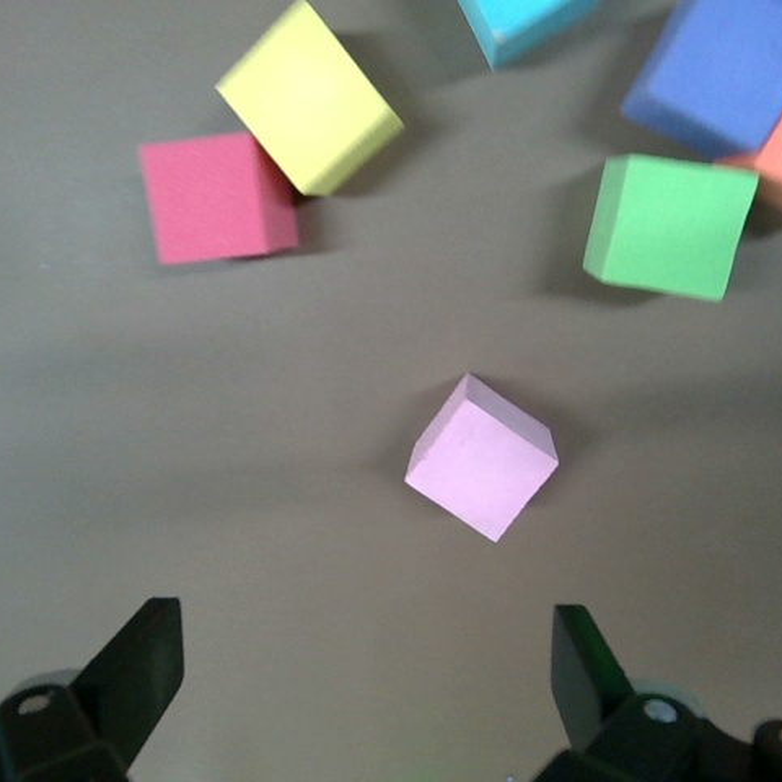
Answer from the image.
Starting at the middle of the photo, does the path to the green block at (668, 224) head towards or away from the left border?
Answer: away from
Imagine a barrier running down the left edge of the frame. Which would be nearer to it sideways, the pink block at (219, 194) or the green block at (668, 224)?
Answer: the pink block
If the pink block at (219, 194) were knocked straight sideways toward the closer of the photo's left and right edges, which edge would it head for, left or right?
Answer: left
